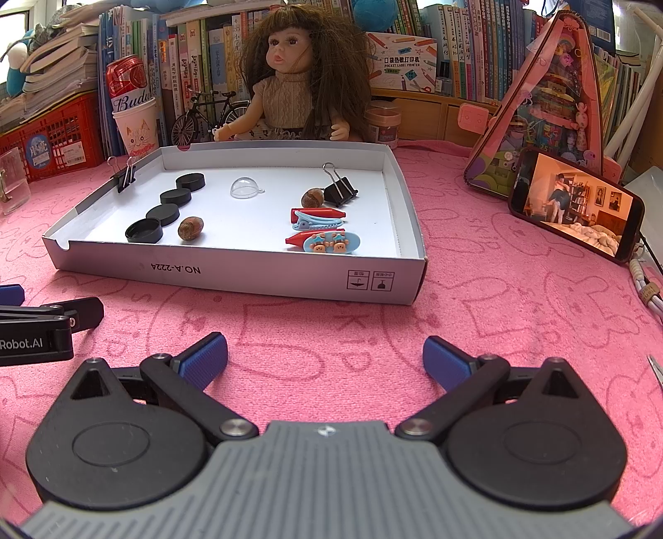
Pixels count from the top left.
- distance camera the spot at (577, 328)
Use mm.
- roughly 165 mm
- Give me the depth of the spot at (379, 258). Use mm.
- roughly 166 mm
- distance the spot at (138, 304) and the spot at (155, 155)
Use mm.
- roughly 262 mm
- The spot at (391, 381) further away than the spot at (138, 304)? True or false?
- false
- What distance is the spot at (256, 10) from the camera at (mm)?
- roughly 372 mm
